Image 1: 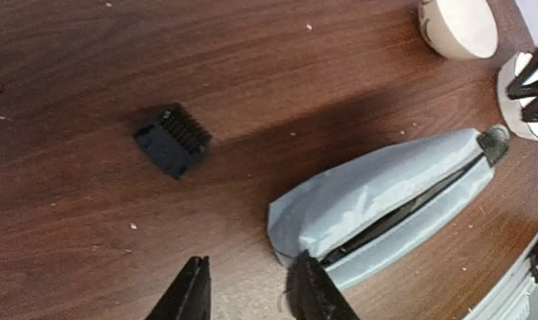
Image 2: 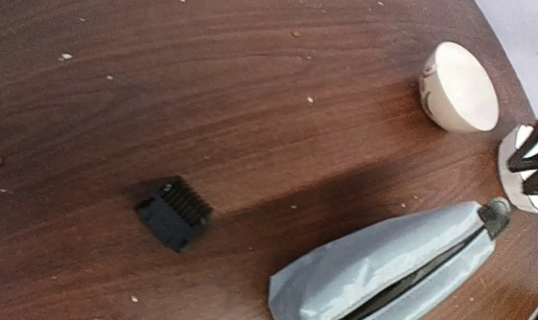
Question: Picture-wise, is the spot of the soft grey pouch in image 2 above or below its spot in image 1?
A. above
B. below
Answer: B. below

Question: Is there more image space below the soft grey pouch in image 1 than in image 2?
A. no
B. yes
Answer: B. yes

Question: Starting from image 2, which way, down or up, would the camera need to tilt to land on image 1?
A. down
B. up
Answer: A. down

